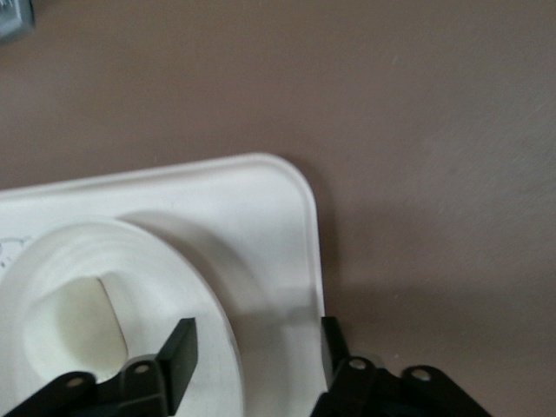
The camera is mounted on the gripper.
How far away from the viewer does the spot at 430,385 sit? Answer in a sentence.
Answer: The camera sees the spot at 430,385 at a depth of 99 millimeters.
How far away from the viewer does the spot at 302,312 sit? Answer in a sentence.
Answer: The camera sees the spot at 302,312 at a depth of 187 millimeters.
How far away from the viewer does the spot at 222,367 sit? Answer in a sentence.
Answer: The camera sees the spot at 222,367 at a depth of 196 millimeters.
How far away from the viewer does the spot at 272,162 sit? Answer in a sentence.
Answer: The camera sees the spot at 272,162 at a depth of 192 millimeters.
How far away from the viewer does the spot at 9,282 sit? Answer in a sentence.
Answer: The camera sees the spot at 9,282 at a depth of 228 millimeters.
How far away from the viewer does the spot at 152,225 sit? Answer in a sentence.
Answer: The camera sees the spot at 152,225 at a depth of 217 millimeters.
